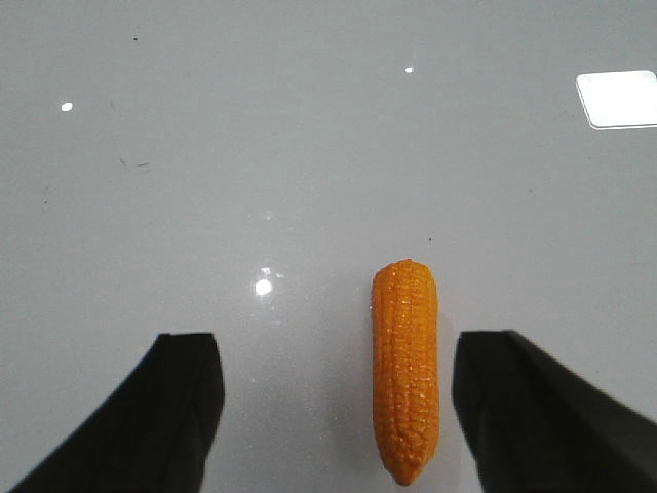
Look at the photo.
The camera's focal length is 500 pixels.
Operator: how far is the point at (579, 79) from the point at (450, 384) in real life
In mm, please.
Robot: 329 millimeters
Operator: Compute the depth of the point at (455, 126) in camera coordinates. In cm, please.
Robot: 46.5 centimeters
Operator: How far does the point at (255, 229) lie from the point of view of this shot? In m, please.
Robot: 0.422 meters
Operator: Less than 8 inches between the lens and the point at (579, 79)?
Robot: no
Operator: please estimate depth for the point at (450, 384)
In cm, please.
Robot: 32.8 centimeters
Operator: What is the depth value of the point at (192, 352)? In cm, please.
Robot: 10.1 centimeters
